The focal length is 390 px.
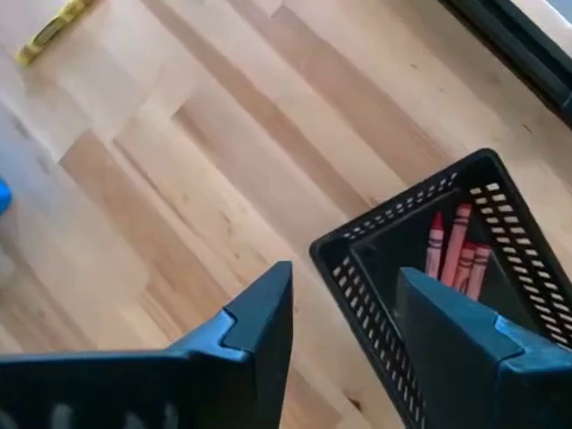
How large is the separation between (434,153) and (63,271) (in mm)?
297

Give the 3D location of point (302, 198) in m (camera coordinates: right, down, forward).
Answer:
(0.012, -0.011, 0.274)

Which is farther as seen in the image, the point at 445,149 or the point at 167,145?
the point at 167,145

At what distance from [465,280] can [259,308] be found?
0.206 m

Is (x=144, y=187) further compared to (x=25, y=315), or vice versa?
(x=25, y=315)

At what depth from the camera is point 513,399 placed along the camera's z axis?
54mm

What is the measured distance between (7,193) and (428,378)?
1.135 ft

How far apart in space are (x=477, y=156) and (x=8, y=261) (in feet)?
1.178

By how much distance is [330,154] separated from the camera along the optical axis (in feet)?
0.877

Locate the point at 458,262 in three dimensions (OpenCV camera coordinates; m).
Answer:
(0.113, 0.031, 0.244)

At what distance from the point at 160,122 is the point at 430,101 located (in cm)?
19.5

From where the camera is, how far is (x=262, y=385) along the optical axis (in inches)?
2.64

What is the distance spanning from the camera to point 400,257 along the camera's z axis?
256 millimetres

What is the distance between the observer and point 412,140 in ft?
0.834

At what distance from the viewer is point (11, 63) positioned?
321 millimetres

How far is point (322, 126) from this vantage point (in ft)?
0.878

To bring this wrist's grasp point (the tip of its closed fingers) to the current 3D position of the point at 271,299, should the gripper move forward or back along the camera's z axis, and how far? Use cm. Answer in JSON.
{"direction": "back", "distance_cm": 2.7}

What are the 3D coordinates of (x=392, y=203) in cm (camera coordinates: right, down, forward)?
(5.8, -0.6, 20.6)

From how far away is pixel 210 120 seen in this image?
0.286 meters

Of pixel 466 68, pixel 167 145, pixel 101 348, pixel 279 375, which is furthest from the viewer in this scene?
pixel 101 348

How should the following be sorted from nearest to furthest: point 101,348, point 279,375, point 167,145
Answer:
point 279,375 < point 167,145 < point 101,348

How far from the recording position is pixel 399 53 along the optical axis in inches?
9.94

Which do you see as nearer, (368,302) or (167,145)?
(368,302)

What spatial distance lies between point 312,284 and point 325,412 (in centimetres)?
9.5

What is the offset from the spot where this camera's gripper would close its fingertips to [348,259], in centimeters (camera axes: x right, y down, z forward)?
(2.2, 1.1, 14.8)

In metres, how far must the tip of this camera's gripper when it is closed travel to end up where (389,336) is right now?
0.154

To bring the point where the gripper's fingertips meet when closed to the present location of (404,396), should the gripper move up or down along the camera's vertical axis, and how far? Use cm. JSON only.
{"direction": "down", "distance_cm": 8.6}
